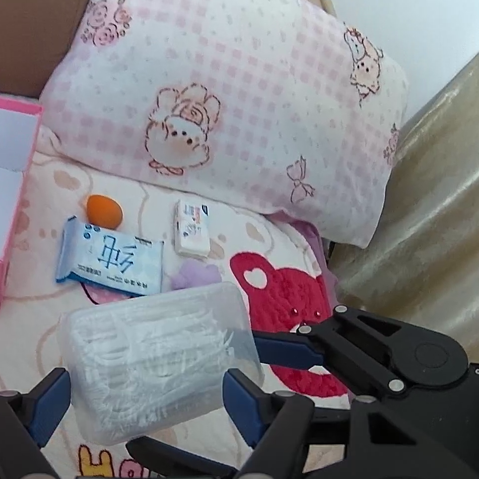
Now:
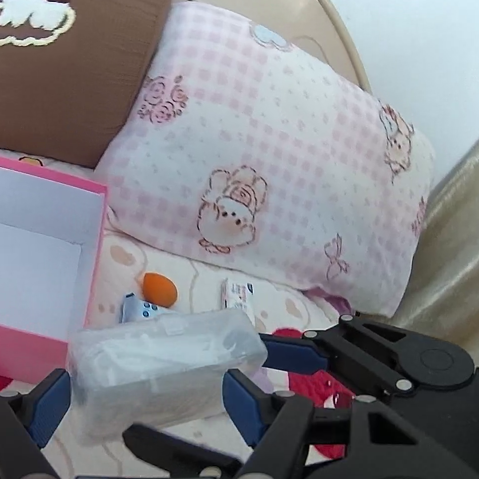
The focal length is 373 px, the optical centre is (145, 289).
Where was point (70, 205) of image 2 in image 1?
[7, 130]
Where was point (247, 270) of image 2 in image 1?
[203, 192]
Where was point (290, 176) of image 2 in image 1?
[246, 95]
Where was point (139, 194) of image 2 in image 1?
[81, 117]
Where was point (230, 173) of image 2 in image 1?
[179, 92]
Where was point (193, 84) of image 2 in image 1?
[137, 4]
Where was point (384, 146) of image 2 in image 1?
[350, 67]
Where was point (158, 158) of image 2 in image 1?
[101, 79]
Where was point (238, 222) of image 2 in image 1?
[189, 141]
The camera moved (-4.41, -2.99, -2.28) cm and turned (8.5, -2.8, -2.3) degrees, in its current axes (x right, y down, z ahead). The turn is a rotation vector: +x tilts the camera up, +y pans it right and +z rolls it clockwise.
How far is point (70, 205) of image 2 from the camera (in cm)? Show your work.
In image 1: (7, 130)
Lens distortion: too large to triangulate
Depth by eye ≈ 43.3 cm
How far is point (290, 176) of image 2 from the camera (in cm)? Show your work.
In image 1: (246, 95)
Lens distortion: too large to triangulate
Depth by eye ≈ 52.7 cm
